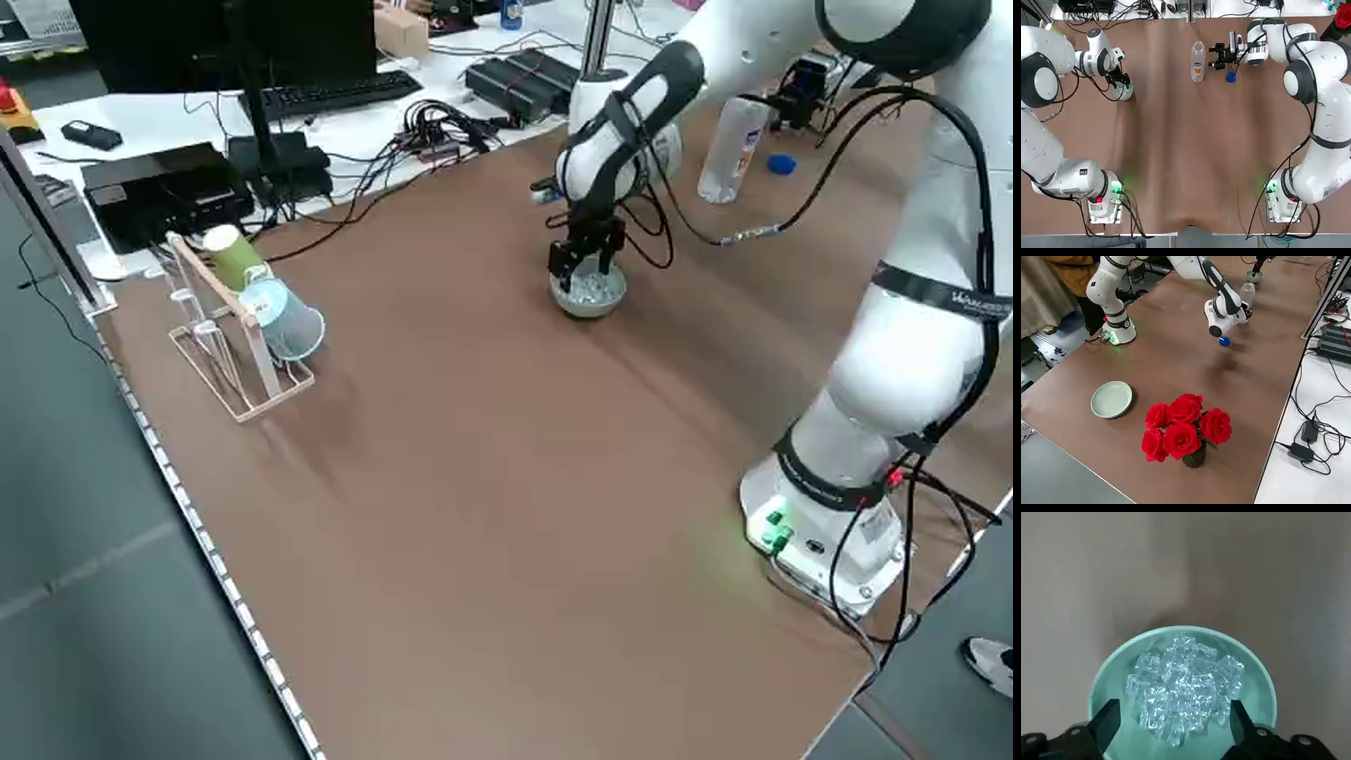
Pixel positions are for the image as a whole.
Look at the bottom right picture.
From the viewpoint of this photo, the small pale green bowl located at column 1106, row 672 is 139 mm away.
In this photo, of the spot at column 1034, row 718 and the spot at column 1230, row 548, the more distant one is the spot at column 1034, row 718.
The distance between the lens and the spot at column 1117, row 608 is 173 mm.
The spot at column 1152, row 697 sits 173 mm from the camera.
The distance between the lens and the spot at column 1137, row 521 is 157 mm.
The Euclidean distance from the spot at column 1137, row 521 to the small pale green bowl located at column 1106, row 672 measures 119 mm.
The spot at column 1290, row 678 has a depth from the camera of 191 mm.
